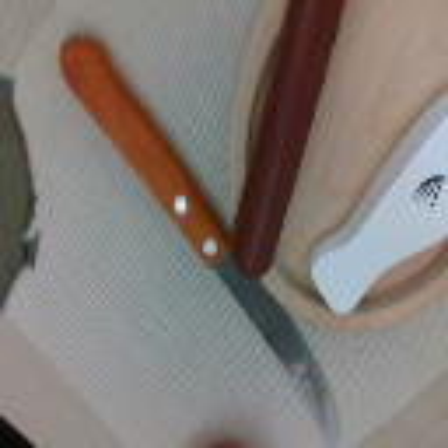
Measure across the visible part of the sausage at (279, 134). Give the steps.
Actual span: about 2.0 cm
Edge pixels: (260, 130), (307, 142)
Span in pixels = sqrt((307 - 260)^2 + (142 - 130)^2) = 49 px
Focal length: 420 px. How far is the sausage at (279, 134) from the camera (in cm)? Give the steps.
Distance = focal length * actual span / span in pixels = 420 * 2.0 / 49 = 17.1 cm
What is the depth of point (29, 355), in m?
0.248
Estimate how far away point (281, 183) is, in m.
0.181
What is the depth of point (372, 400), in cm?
24.5
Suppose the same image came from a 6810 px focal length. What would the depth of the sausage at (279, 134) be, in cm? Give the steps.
Distance = focal length * actual span / span in pixels = 6810 * 2.0 / 49 = 278.0 cm
